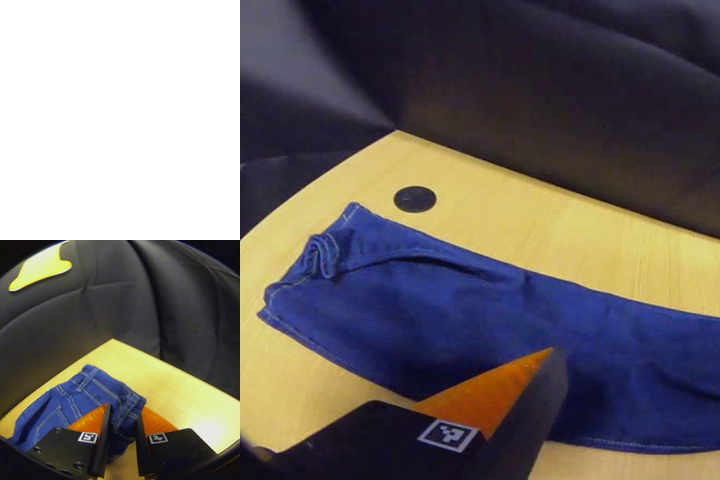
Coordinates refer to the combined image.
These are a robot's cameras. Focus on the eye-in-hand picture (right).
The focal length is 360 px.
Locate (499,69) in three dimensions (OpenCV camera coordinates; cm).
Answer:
(0.4, -20.2, 34.0)

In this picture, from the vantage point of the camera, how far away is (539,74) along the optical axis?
0.322 metres

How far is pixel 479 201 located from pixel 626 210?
0.207m

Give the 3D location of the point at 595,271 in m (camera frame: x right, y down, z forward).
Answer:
(0.131, 0.042, 0.386)

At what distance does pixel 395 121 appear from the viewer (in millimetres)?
501

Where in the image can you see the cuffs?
(320, 263)

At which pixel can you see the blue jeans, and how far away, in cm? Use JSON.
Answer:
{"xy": [569, 340], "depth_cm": 30.8}

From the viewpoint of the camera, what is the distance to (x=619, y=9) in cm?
22.3

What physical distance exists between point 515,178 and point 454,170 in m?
0.091

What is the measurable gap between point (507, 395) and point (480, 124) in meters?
0.386

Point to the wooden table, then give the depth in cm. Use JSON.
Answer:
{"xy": [656, 258], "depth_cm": 40.1}

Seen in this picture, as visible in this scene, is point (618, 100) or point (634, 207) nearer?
point (618, 100)

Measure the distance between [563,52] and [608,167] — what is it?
17.4cm

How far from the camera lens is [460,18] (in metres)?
0.304

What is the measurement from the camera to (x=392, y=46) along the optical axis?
37.5cm

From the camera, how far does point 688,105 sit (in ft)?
0.884

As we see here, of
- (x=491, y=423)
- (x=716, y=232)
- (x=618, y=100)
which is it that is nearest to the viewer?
(x=491, y=423)

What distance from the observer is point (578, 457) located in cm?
23.0

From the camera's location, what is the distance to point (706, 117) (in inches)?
10.61

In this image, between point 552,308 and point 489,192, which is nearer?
point 552,308
